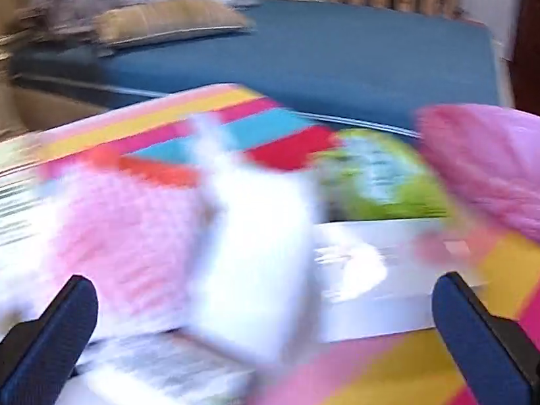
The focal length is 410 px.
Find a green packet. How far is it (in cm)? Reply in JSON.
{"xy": [371, 173], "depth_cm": 25.5}
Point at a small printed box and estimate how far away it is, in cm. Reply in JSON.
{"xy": [168, 378], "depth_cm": 16.3}
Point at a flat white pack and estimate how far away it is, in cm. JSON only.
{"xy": [371, 285], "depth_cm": 20.4}
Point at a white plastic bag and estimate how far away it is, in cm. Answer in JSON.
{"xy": [254, 271], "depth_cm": 19.4}
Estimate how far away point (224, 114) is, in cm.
47.9
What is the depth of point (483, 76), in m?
1.099
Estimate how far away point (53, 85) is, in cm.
145.9
